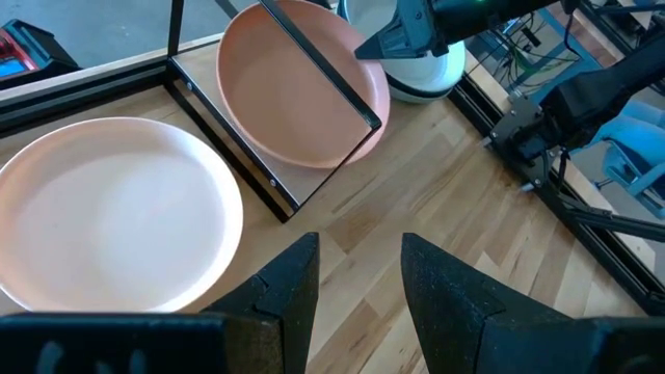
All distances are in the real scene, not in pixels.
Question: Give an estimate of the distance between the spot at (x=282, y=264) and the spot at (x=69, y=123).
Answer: 33.9 centimeters

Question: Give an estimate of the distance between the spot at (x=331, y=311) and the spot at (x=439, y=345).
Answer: 28.0 centimeters

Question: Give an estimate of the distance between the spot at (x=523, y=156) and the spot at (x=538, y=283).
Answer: 21.5 centimeters

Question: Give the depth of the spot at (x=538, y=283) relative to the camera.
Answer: 50.1 centimeters

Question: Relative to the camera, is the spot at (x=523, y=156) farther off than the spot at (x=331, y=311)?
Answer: Yes

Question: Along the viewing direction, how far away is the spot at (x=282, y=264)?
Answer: 8.0 centimeters

